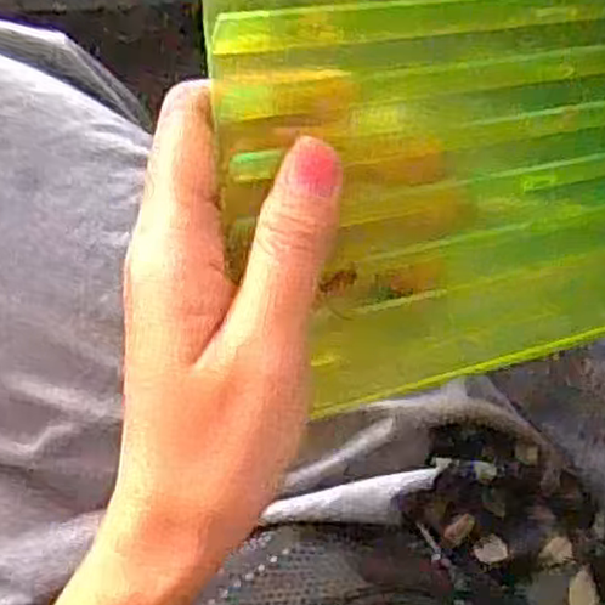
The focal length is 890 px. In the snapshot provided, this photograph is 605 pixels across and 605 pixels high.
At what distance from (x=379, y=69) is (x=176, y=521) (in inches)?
5.36

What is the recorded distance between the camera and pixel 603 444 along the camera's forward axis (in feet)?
1.719

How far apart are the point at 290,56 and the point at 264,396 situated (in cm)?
8.9

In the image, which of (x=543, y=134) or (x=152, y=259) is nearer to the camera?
(x=152, y=259)

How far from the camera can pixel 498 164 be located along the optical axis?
0.282m

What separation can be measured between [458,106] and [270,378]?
10.1 centimetres

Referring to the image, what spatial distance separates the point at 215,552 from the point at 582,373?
0.337m

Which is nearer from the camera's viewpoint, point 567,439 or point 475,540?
point 475,540

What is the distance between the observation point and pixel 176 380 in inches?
9.19

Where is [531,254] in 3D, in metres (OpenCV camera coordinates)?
(0.080, -0.017, 0.308)

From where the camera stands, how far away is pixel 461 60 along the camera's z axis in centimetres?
26.1

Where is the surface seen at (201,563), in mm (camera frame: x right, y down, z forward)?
(-28, 73, 247)

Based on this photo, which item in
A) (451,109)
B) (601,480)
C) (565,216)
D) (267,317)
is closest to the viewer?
(267,317)

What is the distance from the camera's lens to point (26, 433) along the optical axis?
419mm

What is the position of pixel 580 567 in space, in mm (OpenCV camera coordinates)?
(134, 128, 412)

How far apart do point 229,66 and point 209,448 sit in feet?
0.320

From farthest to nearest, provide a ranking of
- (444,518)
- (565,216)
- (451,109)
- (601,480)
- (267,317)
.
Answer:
(601,480)
(444,518)
(565,216)
(451,109)
(267,317)

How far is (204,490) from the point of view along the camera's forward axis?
23.8 cm

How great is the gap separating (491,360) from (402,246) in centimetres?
6.7

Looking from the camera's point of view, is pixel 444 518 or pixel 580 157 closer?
pixel 580 157

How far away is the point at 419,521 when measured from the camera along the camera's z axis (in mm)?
402

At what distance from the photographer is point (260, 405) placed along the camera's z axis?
9.21 inches

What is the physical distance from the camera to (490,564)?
0.408 metres
